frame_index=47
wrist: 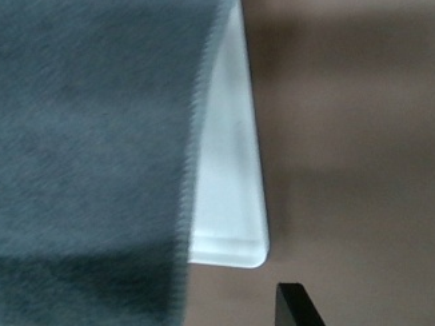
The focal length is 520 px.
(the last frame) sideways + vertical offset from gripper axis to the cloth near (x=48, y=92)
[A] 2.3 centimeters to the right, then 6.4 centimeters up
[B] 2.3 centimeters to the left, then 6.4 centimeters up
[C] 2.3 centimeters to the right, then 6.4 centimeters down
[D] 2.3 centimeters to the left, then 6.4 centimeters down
[B] 2.3 centimeters to the left, then 6.4 centimeters up
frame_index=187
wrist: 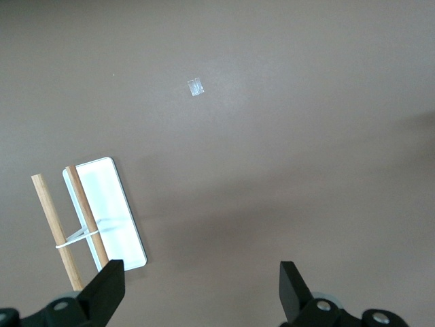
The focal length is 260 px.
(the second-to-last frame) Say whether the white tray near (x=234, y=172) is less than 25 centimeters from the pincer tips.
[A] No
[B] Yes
[B] Yes
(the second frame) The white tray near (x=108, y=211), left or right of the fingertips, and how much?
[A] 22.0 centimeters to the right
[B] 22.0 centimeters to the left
[B] 22.0 centimeters to the left
